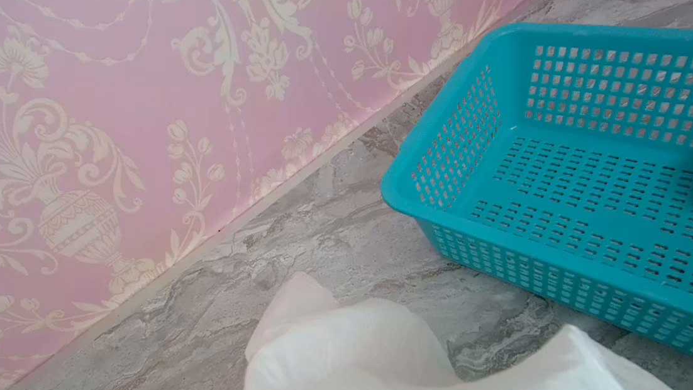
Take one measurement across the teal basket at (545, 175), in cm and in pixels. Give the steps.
Physical span ≈ 27.2 cm
Edge pixels: (639, 333), (652, 29)
Span in pixels = √((652 − 639)² + (333 − 29)²) = 304 px
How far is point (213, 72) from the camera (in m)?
0.487
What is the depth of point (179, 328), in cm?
50.7
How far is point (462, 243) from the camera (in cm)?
38.7
